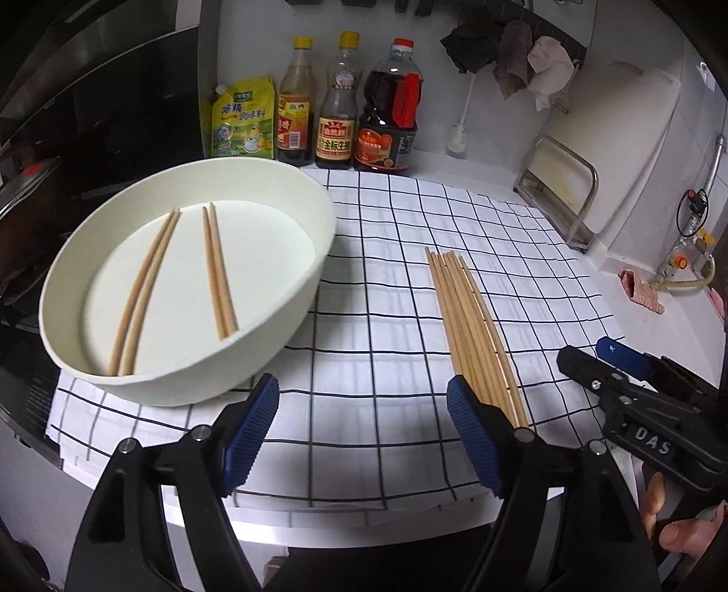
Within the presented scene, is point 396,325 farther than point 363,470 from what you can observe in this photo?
Yes

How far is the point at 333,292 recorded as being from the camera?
26.2 cm

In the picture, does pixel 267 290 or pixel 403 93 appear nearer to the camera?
pixel 267 290

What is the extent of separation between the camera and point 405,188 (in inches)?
15.82

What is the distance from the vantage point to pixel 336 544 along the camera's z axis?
124 mm

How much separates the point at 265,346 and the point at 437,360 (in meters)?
0.142

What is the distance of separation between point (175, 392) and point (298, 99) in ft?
1.436

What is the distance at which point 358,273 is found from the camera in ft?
0.928

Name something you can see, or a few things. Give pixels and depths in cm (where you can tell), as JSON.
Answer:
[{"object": "green pouch", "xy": [241, 121], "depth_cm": 39.7}, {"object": "wide white bowl", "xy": [291, 310]}, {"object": "checked cloth", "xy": [391, 283], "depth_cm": 28.2}]

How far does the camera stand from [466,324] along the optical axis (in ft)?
0.840

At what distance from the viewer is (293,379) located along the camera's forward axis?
198 mm

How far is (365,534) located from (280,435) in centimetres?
8.7

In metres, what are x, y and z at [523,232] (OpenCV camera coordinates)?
(0.267, -0.123, 0.397)

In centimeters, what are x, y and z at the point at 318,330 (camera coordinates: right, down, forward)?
(-3.8, 2.1, 23.1)

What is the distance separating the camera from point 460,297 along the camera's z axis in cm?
27.7

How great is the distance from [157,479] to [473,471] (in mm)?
193

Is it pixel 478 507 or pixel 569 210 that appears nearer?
pixel 478 507

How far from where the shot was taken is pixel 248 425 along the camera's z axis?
0.082m
